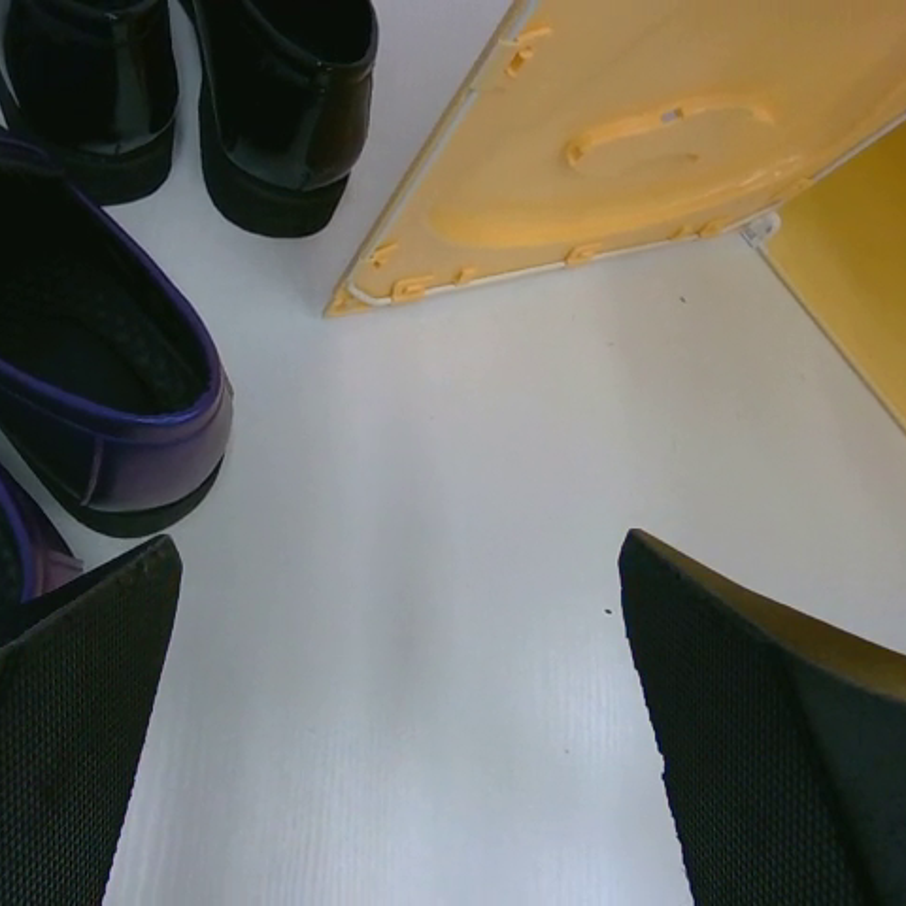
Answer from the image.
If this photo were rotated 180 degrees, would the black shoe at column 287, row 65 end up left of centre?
no
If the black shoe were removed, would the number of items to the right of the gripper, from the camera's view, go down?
no
